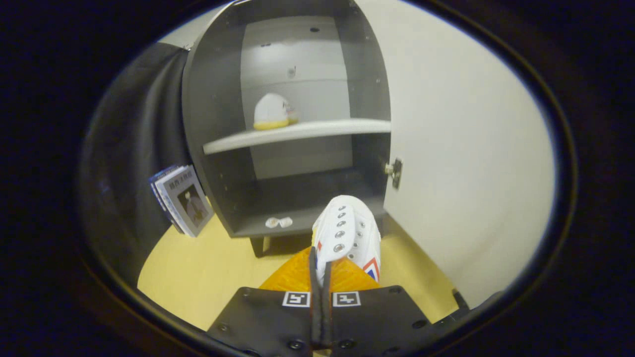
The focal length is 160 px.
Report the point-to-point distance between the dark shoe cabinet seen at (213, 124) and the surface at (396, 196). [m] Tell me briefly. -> ~0.389 m
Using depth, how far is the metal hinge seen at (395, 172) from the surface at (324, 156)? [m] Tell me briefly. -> Approximately 0.318 m.
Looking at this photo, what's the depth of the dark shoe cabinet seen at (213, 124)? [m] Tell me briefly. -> I'd estimate 0.240 m.
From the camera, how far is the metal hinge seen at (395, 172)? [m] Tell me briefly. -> It's 0.278 m away.
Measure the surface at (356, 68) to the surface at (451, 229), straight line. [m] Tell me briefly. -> ~0.479 m
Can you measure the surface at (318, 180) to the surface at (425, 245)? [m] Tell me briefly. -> approx 0.375 m
